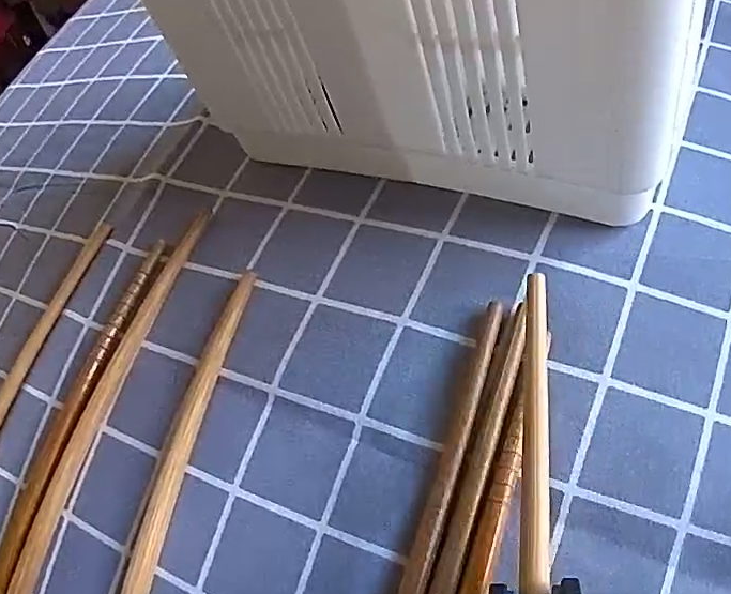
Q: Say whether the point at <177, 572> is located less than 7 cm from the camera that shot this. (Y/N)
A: N.
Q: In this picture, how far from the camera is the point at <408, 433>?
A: 15.1 cm.
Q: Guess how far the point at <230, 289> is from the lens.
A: 19.1 cm.
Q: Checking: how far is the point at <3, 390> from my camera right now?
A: 20.2 cm.
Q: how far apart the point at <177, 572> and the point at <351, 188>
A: 11.7 cm.
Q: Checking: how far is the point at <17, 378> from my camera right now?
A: 20.2 cm.
